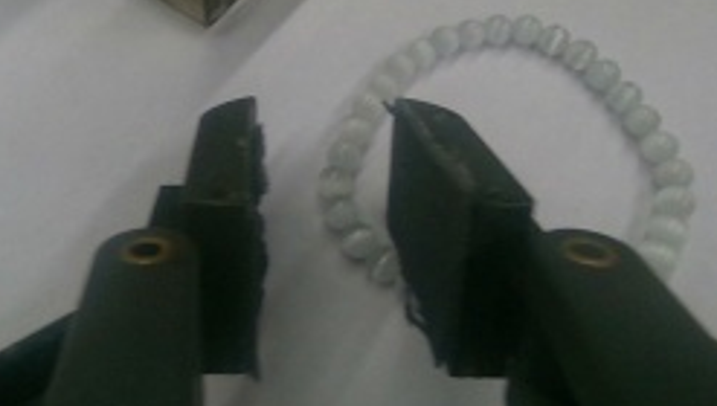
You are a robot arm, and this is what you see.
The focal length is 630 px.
From where the picture was taken, the spot at column 381, row 195 is about 11.4 centimeters away.
Seen from the camera, the spot at column 15, row 71 lies at a depth of 11.5 centimeters.
Between the spot at column 317, row 340 and the spot at column 640, row 42, the more distant from the lens is the spot at column 640, row 42.
Relative to the camera, the spot at column 378, row 21 is deeper than the spot at column 410, row 155 by 4.2 centimeters.
Measured in 3D, the distance from the spot at column 381, row 195 to the spot at column 378, row 21 is 4.0 centimeters.
The actual distance between the spot at column 648, row 85 and the spot at column 640, row 42 is close to 1.1 centimeters.
From the viewpoint of this photo, the spot at column 648, row 85 is 13.0 centimeters away.
